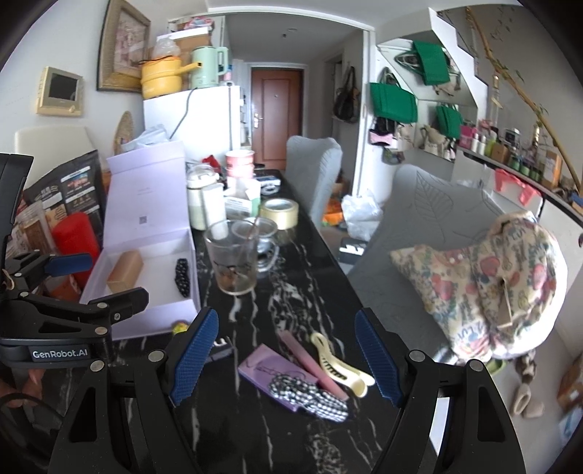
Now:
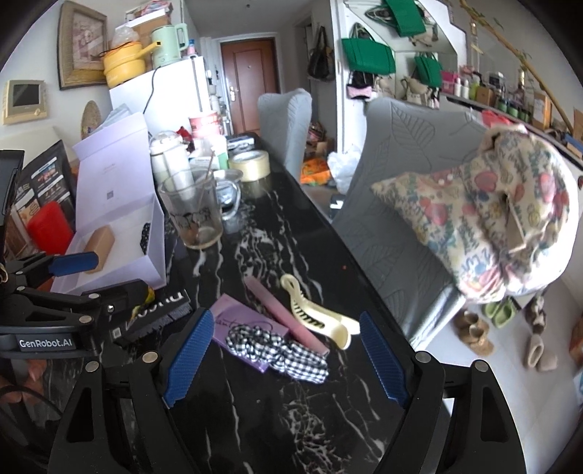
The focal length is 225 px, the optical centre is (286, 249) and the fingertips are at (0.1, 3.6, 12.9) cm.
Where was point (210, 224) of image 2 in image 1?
[246, 274]
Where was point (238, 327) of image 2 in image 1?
[280, 376]
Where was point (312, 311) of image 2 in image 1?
[337, 366]
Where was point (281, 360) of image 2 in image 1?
[314, 404]
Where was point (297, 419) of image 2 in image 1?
[319, 448]
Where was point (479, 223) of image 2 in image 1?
[477, 301]
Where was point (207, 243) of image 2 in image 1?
[242, 291]
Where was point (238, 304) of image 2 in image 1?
[275, 354]
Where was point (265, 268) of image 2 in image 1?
[296, 323]
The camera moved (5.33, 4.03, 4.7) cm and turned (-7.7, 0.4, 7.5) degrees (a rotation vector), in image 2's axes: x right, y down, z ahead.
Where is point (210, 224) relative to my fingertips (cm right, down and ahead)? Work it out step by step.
Same point in image 1: (246, 274)
Lens distortion: too large to triangulate
Estimated depth ≈ 32.1 cm
Right of the camera ≈ -11.4 cm
Down from the camera ≈ -3.7 cm
Offset = (right, down, depth) - fingertips = (-11.4, -3.7, 32.1) - (0.1, 3.6, 12.9) = (-11.5, -7.3, 19.2) cm
Is that point where the fingertips would close? no
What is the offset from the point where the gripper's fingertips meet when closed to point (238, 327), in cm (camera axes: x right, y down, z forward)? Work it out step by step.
Same point in image 1: (280, 376)
Lens distortion: too large to triangulate
Estimated depth ≈ 19.2 cm
Right of the camera ≈ -4.4 cm
Down from the camera ≈ 7.1 cm
Offset = (right, down, depth) - fingertips = (-4.4, 7.1, 19.2) - (0.1, 3.6, 12.9) = (-4.5, 3.5, 6.3) cm
Is that point where the fingertips would close? no
